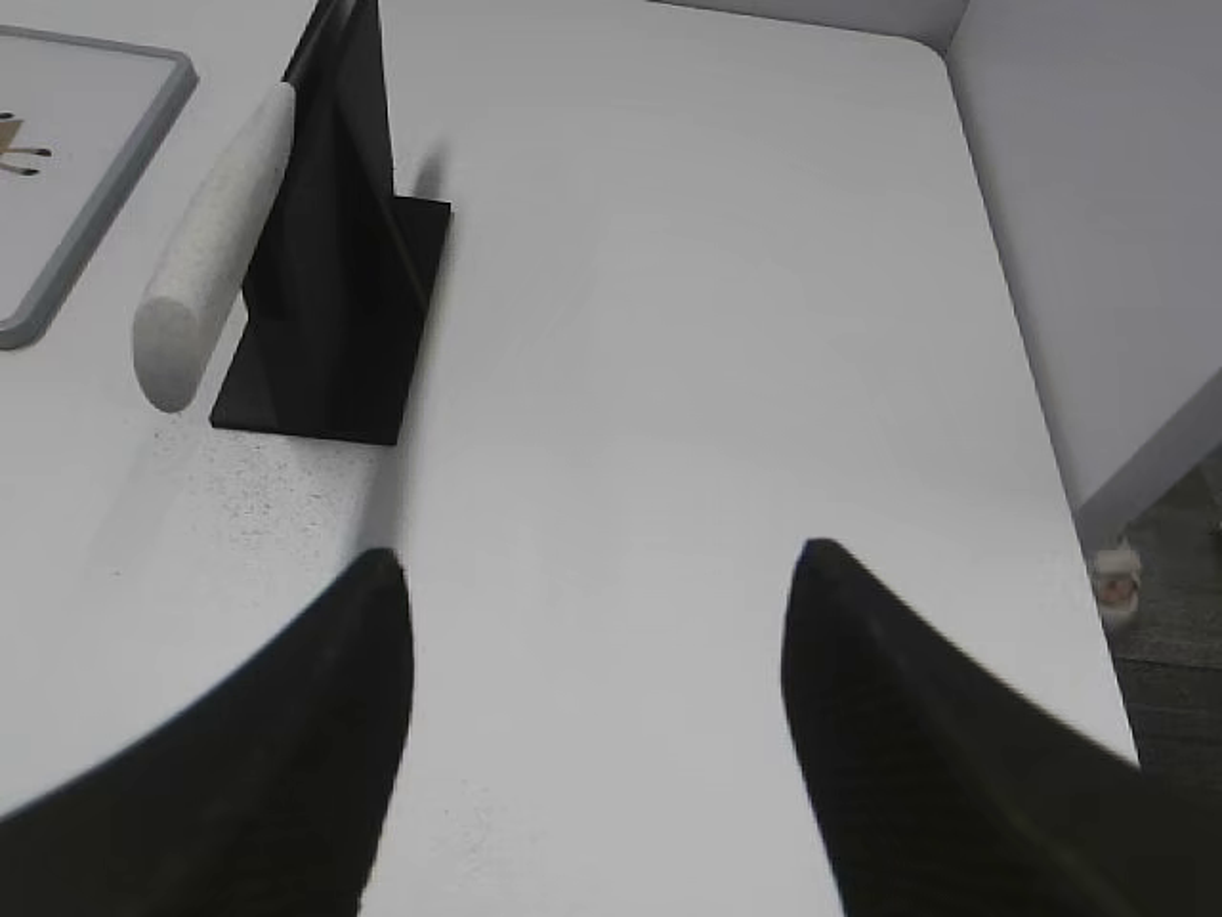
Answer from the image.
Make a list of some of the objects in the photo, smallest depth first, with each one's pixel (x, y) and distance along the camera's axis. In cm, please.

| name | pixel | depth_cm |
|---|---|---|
| white cylinder | [182, 312] | 25.1 |
| black metal stand | [340, 279] | 39.6 |
| gray tray | [88, 115] | 50.3 |

